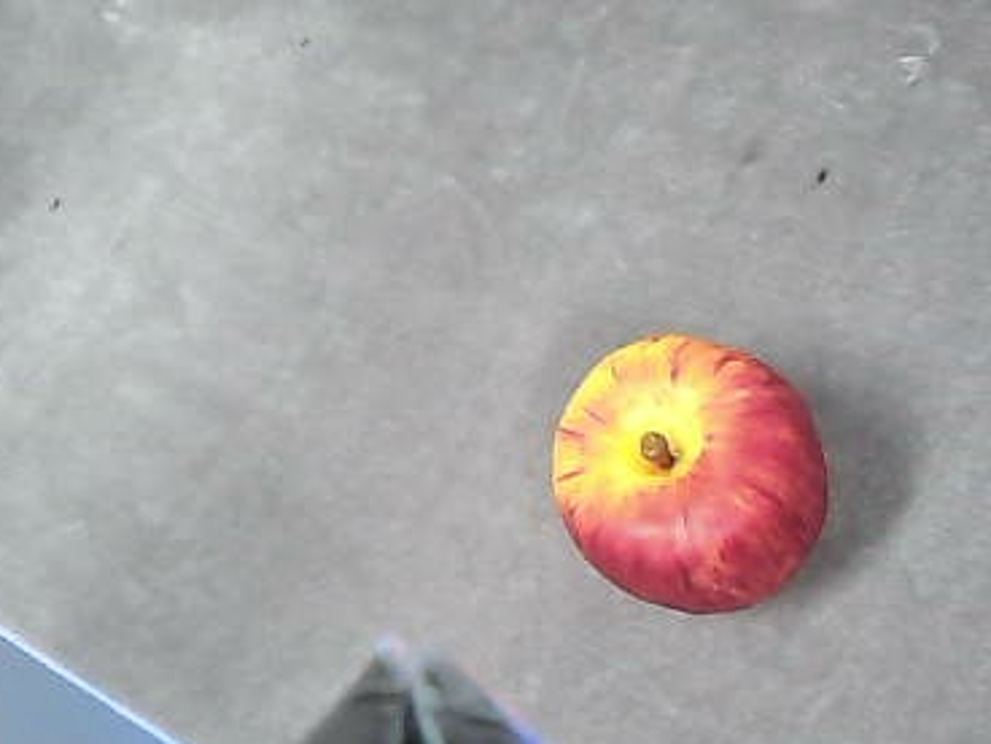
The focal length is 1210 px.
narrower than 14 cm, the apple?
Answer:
Yep.
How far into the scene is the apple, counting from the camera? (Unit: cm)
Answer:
The camera is 30.0 cm from the apple.
